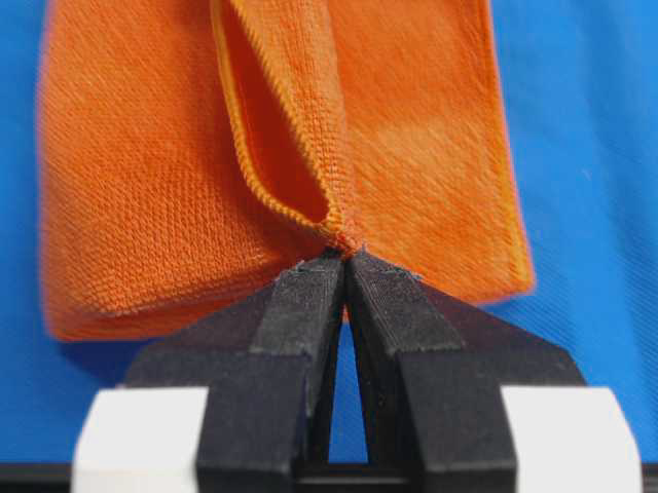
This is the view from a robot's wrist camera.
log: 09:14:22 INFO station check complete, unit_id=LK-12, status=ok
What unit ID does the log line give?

The log line gives the unit ID as LK-12.

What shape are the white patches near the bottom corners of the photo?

Roughly rectangular

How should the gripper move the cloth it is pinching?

Keep a firm pinch and lift slowly

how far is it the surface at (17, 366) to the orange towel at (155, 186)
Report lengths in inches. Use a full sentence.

The surface at (17, 366) and the orange towel at (155, 186) sit about 3.1 inches from each other.

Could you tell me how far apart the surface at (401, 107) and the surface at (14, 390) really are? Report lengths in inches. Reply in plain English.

Straight-line distance, the surface at (401, 107) to the surface at (14, 390): 5.8 inches.

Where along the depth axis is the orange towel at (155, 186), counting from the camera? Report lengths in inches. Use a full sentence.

Relative to the camera, the orange towel at (155, 186) sits at a depth of 6.8 inches.

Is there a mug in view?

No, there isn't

